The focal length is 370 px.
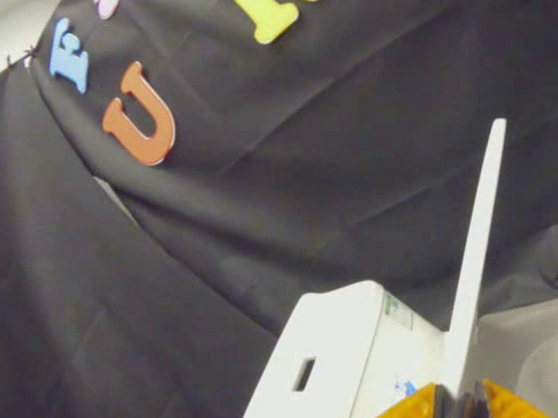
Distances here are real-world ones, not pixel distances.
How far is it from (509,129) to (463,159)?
143mm

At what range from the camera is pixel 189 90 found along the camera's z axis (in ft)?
3.404

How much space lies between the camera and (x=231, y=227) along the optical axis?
1248 mm

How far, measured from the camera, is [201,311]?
4.365 feet

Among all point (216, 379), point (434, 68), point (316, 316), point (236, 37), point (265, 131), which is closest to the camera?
point (316, 316)

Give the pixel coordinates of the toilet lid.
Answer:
(479, 242)

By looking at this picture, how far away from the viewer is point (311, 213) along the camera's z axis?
1.114m

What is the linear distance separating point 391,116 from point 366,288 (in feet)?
1.670

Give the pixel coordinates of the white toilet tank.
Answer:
(336, 369)

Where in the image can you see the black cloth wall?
(58, 301)

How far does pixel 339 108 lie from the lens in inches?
34.40

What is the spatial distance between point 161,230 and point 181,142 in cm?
40.8

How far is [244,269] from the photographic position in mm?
1362

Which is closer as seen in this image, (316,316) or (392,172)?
(316,316)

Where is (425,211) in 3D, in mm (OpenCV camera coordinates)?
(393, 8, 944)

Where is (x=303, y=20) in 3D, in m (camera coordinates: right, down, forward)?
(-0.002, -0.499, 0.773)

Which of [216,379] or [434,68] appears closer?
[434,68]

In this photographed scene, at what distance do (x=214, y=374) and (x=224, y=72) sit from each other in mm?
1112

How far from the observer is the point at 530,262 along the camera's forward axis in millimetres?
863

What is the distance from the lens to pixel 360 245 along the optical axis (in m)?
1.107
